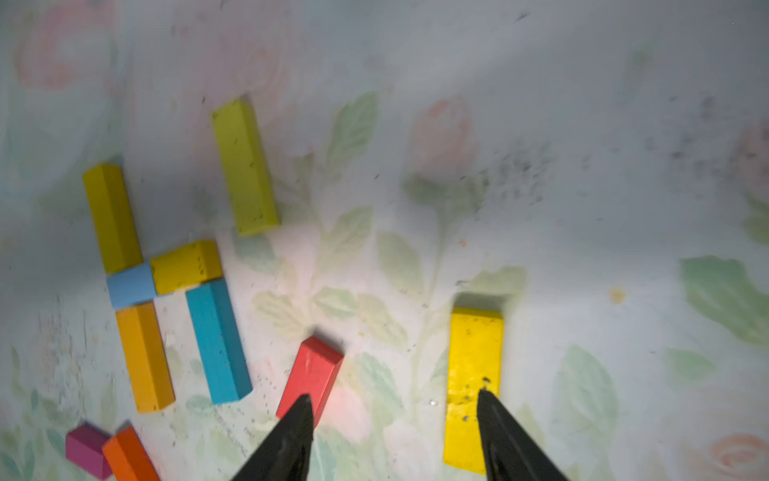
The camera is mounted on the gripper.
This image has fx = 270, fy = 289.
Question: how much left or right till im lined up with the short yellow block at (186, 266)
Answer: 16.4 centimetres left

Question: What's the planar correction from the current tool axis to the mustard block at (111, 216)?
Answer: 24.7 centimetres left, then 0.2 centimetres up

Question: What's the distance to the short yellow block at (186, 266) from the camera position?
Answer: Approximately 22.0 centimetres

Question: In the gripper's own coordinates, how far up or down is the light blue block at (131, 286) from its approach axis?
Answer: 4.9 centimetres down

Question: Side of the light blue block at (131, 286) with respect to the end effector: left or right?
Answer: Left

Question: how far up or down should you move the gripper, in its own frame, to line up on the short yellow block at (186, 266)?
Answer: 2.4 centimetres down

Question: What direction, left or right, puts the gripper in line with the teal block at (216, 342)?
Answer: Left

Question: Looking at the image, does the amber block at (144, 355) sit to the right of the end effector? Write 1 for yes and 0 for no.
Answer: 0

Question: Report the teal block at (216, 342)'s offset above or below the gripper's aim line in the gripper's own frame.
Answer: 7.3 centimetres down

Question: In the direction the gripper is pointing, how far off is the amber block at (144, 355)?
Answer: Approximately 11.1 centimetres

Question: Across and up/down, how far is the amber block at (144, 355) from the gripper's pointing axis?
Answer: 21.8 centimetres left, then 10.2 centimetres down

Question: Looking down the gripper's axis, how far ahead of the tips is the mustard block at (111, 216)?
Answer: Approximately 16.2 centimetres

